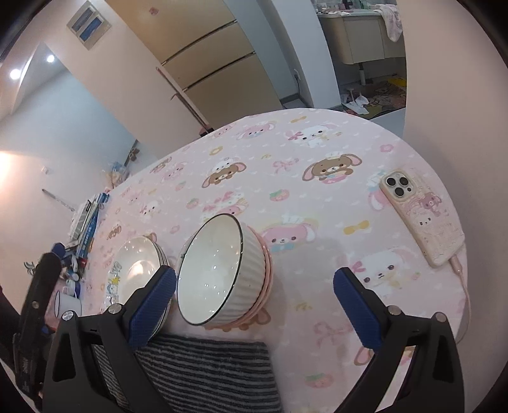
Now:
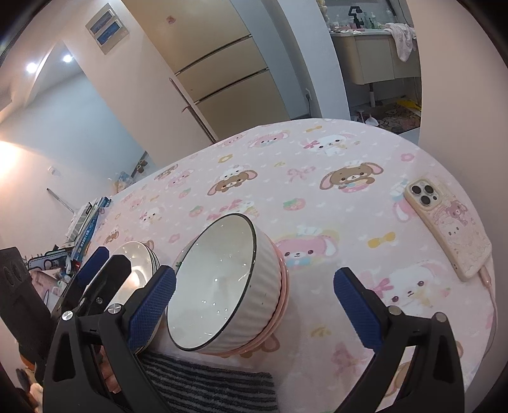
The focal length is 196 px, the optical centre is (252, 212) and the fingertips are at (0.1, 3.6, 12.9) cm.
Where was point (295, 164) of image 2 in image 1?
[280, 156]
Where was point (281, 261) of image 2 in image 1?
[264, 250]
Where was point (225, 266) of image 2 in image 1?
[221, 255]
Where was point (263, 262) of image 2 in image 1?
[248, 255]
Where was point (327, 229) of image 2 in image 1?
[308, 218]
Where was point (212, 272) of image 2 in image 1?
[210, 261]
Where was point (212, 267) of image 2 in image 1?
[209, 258]
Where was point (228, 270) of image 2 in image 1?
[224, 259]
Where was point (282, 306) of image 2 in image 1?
[267, 286]
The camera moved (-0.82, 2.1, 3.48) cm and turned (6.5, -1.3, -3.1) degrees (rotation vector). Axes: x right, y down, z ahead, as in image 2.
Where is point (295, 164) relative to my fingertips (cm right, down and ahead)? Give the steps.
Same point in image 1: (280, 156)
Lens distortion: small
Without the rotation = (280, 156) rotated by (-6.5, 1.3, 3.1) degrees = (286, 181)
Parallax in y = 181 - 164 = 17 px
Pixels from centre = 181 - 212 = -31 px
Depth = (focal length · move down - pixels from centre · move ahead) / parallax = (196 · 2.1 - (-31) · 3.48) / 17 = (411.6 - (-107.88)) / 17 = 519.48 / 17 = 30.6 cm
Right of the camera ≈ 6.9 cm
Down from the camera ≈ -7.8 cm
Offset = (right, down, depth) - fingertips = (6.9, -7.8, 30.6) - (0.1, 3.6, 12.9) = (6.8, -11.4, 17.7) cm
If I closed now, would that point be between the fingertips? no
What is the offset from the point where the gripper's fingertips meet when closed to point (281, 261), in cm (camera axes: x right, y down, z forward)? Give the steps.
Same point in image 1: (264, 250)
Lens distortion: too large to triangulate
Depth by eye ≈ 14.5 cm
Right of the camera ≈ 2.2 cm
Down from the camera ≈ 3.8 cm
Offset = (right, down, depth) - fingertips = (2.2, 3.8, 14.5) - (0.1, 3.6, 12.9) = (2.1, 0.2, 1.6) cm
If I closed now, would that point be between the fingertips? maybe
